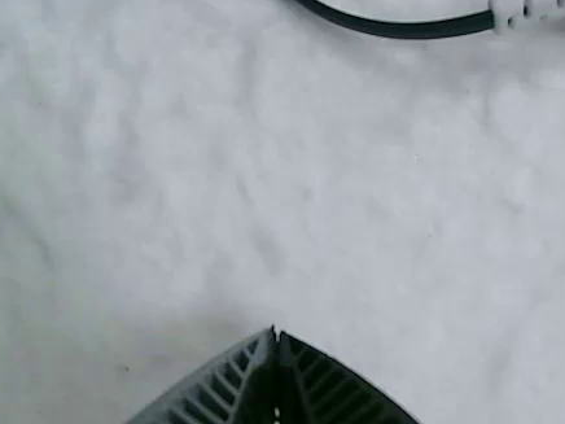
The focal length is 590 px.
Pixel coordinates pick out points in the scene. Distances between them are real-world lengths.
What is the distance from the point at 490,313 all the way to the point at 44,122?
0.112 m

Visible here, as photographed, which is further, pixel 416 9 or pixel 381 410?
pixel 416 9

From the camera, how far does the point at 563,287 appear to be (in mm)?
124

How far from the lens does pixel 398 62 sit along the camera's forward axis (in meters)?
0.135

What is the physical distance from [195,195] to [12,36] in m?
0.062

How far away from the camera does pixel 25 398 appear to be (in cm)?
13.5

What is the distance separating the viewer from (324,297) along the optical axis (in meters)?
0.129

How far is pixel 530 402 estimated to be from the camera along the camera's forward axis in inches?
4.76

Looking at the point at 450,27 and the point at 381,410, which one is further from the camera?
the point at 450,27

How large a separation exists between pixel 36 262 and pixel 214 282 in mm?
43

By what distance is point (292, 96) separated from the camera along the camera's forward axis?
13.7 cm

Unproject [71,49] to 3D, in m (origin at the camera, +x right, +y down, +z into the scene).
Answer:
(-0.051, -0.039, 0.147)

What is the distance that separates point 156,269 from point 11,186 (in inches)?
1.63

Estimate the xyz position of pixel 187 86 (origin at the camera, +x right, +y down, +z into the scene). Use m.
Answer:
(-0.022, -0.030, 0.141)

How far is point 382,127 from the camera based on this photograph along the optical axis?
133mm

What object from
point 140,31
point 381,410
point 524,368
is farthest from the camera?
point 140,31

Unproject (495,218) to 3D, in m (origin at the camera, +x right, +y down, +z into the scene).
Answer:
(0.046, 0.001, 0.127)

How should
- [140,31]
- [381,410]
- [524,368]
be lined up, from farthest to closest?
1. [140,31]
2. [524,368]
3. [381,410]

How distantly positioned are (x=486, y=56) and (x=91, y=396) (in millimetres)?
117

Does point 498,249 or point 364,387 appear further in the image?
point 498,249

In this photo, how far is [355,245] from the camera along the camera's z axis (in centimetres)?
13.0

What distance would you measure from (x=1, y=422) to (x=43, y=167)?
2.32 inches

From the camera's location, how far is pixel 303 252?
13.1 centimetres
